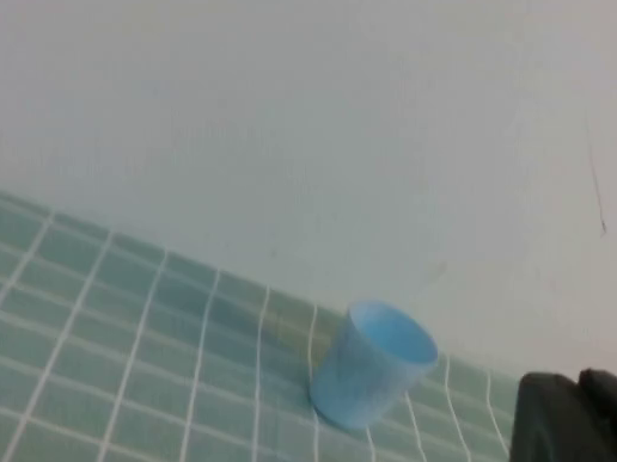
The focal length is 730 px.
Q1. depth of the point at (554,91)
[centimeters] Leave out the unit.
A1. 55.7

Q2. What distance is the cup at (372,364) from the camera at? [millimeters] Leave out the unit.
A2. 499

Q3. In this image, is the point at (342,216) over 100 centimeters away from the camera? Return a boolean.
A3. False

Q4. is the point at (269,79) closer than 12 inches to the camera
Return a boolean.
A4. False

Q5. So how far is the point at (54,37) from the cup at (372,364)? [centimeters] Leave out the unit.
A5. 30.8

